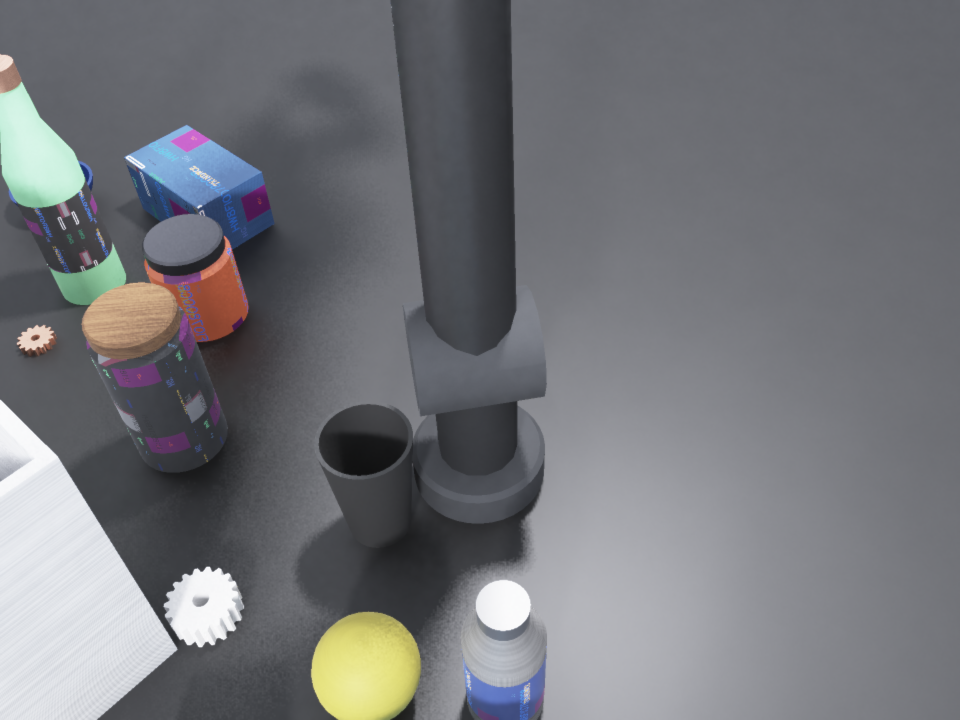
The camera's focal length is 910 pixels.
the spot at (818, 402) depth (inches) ... 29.6
deeper of the bottle at (504, 655) and the gear at (204, 606) ... gear
point-to-point distance the spot at (49, 533)–the spot at (79, 634) (inches) ... 3.6
measured distance the bottle at (504, 655) to the gear at (204, 606) (inches) ... 9.1
distance from the spot at (450, 198) to the spot at (222, 170) (inches) ... 18.4
